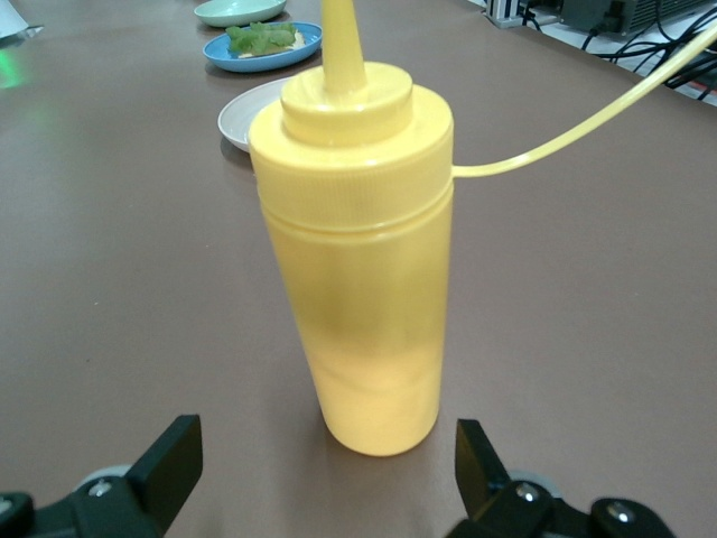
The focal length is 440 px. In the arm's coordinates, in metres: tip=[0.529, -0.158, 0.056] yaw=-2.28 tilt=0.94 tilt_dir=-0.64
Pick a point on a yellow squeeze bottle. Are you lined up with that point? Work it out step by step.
Yellow squeeze bottle: pixel (356, 258)
Going straight down, the gripper lands at: (351, 489)
Offset right in the picture ≈ 0.017 m
Offset up in the picture ≈ 0.014 m
Picture right, in the arm's axes = (cos(yaw), sin(yaw)) = (cos(-2.28), sin(-2.28)) = (-0.651, -0.759)
Picture up, in the arm's axes = (-sin(yaw), cos(yaw)) = (0.759, -0.651)
Move = offset right × picture right + offset up × picture up = 0.017 × (-0.651, -0.759) + 0.014 × (0.759, -0.651) = (0.000, -0.022) m
Target = tip + move = (0.529, -0.158) + (0.000, -0.022) = (0.529, -0.180) m
Distance to move = √(0.000² + (-0.022)²) = 0.022 m
Lined up (within 0.02 m)? 0.022 ≥ 0.02, so no
